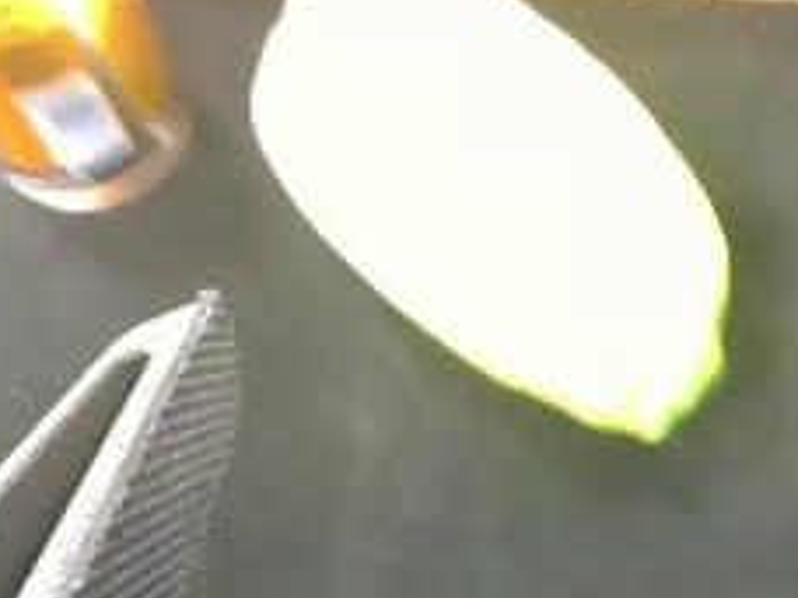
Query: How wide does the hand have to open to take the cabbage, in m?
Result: 0.088 m
